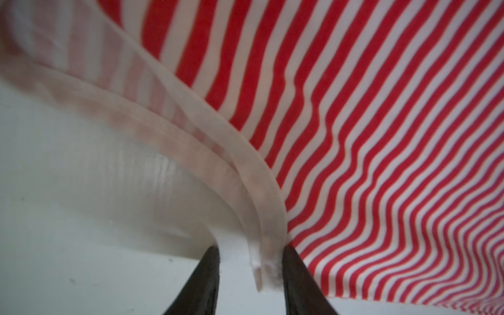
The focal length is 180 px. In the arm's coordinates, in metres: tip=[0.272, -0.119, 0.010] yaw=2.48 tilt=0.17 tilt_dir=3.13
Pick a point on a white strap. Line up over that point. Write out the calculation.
White strap: at (269, 218)
Where the gripper would land: (249, 259)
Offset right in the image ~ 0.010 m
Offset up in the image ~ 0.025 m
Image right, in the arm's axes = (cos(yaw), sin(yaw)) = (cos(2.48), sin(2.48)) = (-0.789, 0.614)
Image up, in the arm's axes = (-sin(yaw), cos(yaw)) = (-0.614, -0.789)
Move = offset right * image right + offset up * image up = 0.010 * (-0.789, 0.614) + 0.025 * (-0.614, -0.789) = (-0.023, -0.014) m
Target = tip + move = (0.272, -0.119) + (-0.023, -0.014) = (0.249, -0.133) m
Length of the move = sqrt((-0.023)**2 + (-0.014)**2) = 0.027 m
Lined up to begin with (within 0.02 m)? 0.027 >= 0.02, so no
